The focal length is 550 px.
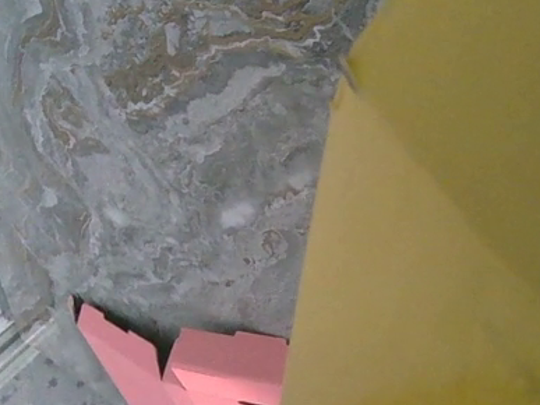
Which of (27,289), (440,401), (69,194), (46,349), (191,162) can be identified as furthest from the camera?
(46,349)

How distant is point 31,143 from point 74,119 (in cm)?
6.4

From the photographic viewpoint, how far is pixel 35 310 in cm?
59.0

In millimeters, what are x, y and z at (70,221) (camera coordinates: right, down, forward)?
(-147, 15, 421)

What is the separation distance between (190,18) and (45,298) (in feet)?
1.31

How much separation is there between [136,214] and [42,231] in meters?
0.14

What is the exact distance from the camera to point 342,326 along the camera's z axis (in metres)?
0.07

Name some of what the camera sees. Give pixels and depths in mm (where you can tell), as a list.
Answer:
- pink blanks (215,387): 375 mm
- yellow box (480,199)

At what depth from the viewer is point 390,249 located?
0.06 m

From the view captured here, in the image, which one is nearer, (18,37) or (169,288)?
(18,37)

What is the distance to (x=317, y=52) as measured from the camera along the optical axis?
21.7cm

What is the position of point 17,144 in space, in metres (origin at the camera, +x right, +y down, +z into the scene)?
(-0.170, -0.038, 0.394)

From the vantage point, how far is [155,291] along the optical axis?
415mm

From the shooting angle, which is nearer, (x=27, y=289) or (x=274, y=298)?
(x=274, y=298)

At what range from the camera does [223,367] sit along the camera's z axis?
0.36m

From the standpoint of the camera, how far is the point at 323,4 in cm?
20.4

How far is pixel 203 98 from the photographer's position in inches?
10.52

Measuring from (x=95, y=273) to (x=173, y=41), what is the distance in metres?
0.25
